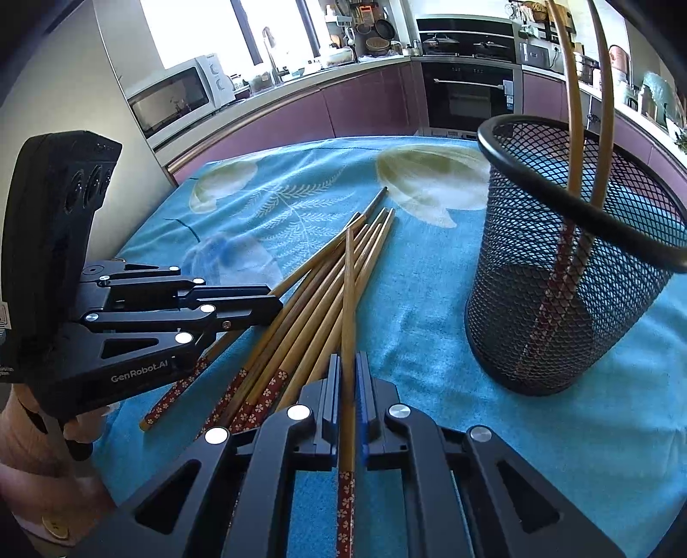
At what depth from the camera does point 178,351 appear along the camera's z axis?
3.44 inches

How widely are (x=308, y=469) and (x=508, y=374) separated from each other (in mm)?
94

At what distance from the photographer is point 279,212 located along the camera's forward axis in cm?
23.8

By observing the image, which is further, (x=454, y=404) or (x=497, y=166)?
(x=454, y=404)

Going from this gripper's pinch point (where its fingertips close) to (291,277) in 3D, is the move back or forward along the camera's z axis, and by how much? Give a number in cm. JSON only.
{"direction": "forward", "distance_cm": 4.1}

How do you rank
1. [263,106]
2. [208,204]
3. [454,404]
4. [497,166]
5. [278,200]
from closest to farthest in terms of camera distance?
1. [497,166]
2. [454,404]
3. [278,200]
4. [208,204]
5. [263,106]

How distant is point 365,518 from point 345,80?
4.607ft

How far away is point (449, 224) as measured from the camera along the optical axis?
178mm

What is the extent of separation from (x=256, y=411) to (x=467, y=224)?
7.21 inches

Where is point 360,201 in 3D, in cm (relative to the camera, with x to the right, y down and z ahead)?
(1.3, -8.3, 21.8)

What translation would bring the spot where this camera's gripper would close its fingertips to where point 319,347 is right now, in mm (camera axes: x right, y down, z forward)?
(-15, -10, 8)

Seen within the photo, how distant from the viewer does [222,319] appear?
0.407ft

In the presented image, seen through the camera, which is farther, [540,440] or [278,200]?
[278,200]

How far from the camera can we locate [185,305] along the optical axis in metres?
0.13

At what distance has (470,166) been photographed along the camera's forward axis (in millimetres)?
207

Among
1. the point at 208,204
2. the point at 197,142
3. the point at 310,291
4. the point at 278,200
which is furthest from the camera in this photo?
the point at 197,142

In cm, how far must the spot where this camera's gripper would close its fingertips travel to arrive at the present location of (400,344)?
3.0

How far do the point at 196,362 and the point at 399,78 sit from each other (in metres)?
2.18

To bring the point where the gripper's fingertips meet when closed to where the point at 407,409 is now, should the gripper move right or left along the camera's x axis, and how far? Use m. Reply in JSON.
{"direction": "right", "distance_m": 0.019}

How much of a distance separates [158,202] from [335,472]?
1.838ft

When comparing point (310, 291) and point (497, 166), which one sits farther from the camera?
point (310, 291)

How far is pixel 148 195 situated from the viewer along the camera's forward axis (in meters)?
0.39

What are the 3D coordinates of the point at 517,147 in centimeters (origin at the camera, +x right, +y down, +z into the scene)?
(6.9, -6.1, 7.7)

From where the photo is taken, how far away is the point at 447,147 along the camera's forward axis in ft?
0.73

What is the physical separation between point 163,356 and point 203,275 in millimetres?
143

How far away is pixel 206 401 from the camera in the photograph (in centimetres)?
13.4

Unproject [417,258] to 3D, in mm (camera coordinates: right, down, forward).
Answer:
(47, -25, 165)
